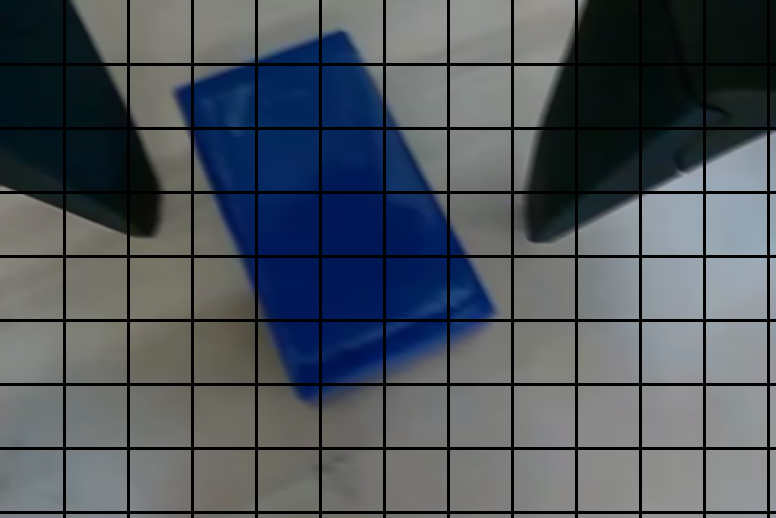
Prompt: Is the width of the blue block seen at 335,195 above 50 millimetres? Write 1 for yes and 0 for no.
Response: 0

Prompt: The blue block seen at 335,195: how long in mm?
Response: 59 millimetres

